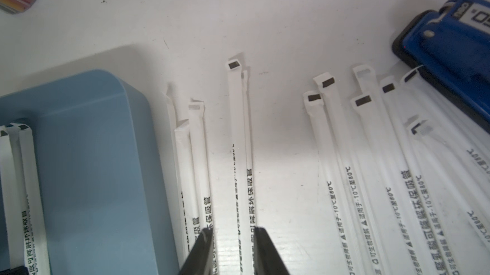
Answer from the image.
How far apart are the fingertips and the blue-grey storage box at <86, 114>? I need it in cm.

Around 17.6 cm, I'd say.

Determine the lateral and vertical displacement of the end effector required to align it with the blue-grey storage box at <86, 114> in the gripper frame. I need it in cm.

Move 13.8 cm left and 2.0 cm up.

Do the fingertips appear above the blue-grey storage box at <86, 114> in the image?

No.

